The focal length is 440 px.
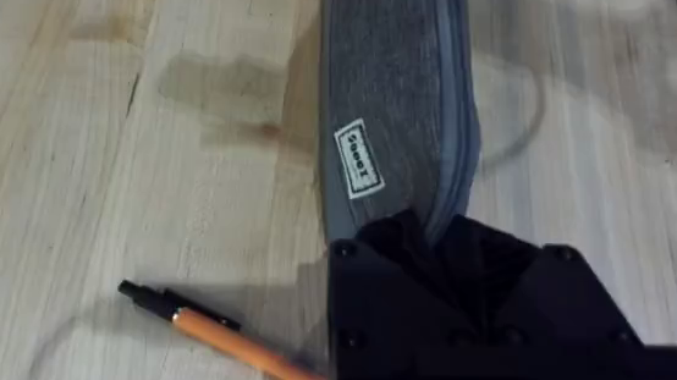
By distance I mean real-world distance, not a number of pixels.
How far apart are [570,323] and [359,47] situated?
0.503 feet

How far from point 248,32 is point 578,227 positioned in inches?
9.51

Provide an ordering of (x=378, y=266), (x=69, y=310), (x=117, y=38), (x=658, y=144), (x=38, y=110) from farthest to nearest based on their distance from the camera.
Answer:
(x=658, y=144) > (x=117, y=38) > (x=38, y=110) > (x=69, y=310) > (x=378, y=266)

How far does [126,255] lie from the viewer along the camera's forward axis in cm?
23.2

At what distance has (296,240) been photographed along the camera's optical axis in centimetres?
24.9

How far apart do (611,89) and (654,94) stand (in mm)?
33

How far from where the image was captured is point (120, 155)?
9.78 inches

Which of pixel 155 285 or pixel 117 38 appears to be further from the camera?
pixel 117 38

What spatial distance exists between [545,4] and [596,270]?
196mm

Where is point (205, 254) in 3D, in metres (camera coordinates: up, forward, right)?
(-0.035, 0.239, -0.072)

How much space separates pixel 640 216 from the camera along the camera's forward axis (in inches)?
11.41

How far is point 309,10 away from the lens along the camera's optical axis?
0.986 feet

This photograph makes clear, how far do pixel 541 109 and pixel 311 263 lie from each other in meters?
0.188

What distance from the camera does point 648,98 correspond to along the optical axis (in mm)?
321

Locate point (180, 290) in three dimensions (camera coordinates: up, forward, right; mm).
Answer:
(-53, 231, -83)

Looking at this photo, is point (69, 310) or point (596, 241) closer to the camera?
point (69, 310)

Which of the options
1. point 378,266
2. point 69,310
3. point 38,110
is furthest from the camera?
point 38,110

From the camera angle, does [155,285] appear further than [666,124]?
No

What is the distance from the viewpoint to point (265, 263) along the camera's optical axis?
9.55 inches

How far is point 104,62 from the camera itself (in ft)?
0.869

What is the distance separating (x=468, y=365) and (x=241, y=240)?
0.574 ft

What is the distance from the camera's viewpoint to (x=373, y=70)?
0.683 feet

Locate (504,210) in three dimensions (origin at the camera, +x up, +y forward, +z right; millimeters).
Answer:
(-13, 276, 101)
